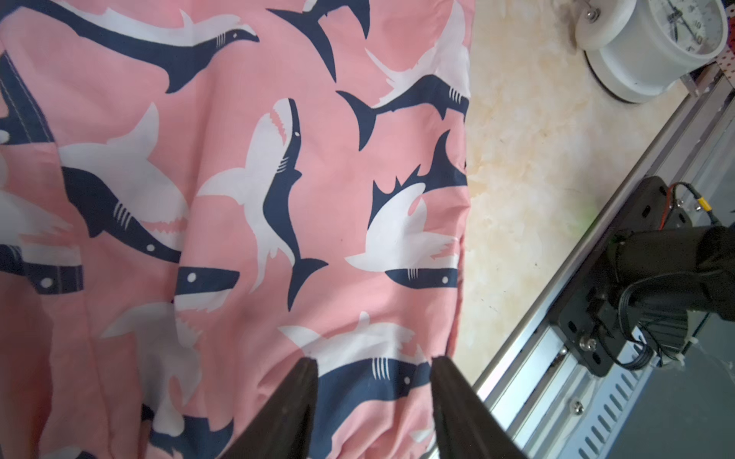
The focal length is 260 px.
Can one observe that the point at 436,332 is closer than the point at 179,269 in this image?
No

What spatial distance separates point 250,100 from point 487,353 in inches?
10.17

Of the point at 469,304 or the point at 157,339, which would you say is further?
the point at 469,304

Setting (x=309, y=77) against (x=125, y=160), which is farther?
(x=309, y=77)

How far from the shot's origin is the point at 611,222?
0.848ft

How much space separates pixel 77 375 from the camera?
0.144 meters

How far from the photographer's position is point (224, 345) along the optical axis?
16.4 centimetres

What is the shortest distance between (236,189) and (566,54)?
34.8 cm

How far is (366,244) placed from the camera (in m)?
0.193

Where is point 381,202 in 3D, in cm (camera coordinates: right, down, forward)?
(0.9, -1.8, 20.0)

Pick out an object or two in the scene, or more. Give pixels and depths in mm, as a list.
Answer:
- white clock (652,43): 240 mm
- shorts (239,199): 172 mm

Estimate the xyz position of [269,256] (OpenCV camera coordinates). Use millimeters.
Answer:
(-68, 19, 175)

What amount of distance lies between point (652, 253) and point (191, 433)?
0.354m

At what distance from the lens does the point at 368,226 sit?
0.195m

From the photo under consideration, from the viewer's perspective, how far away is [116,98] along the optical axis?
16.1 cm

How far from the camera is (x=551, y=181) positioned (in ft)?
0.816

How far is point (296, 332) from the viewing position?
0.577ft

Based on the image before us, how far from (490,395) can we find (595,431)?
11.0 cm
